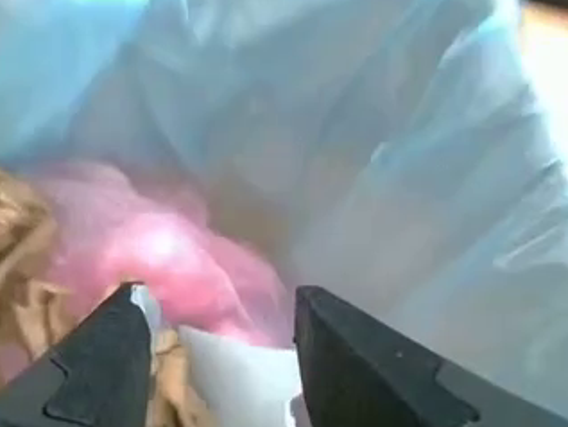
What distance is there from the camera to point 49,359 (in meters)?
0.069

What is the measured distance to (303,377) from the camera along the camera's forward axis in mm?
102

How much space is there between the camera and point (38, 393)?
0.198 ft

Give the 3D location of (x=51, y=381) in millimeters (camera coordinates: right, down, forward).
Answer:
(-27, 19, 64)

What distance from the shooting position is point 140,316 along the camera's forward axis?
0.087 metres

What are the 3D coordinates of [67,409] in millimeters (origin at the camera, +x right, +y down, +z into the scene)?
(-23, 21, 58)

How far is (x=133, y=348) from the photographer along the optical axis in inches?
3.02

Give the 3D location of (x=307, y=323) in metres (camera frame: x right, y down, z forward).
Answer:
(0.003, 0.019, 0.100)

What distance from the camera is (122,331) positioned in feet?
0.262

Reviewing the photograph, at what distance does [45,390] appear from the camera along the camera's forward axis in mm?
61

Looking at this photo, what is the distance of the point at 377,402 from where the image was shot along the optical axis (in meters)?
0.076

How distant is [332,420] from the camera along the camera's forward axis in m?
0.090
